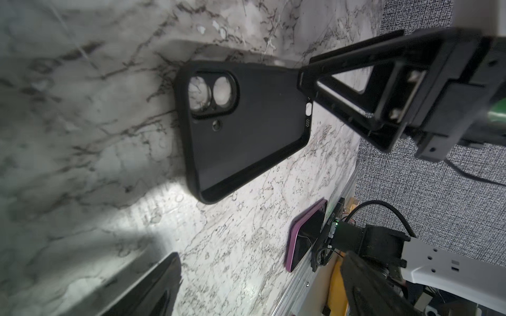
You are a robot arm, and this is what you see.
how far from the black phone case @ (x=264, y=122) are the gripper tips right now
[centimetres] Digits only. 9.2
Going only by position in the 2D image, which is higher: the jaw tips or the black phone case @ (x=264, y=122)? the black phone case @ (x=264, y=122)
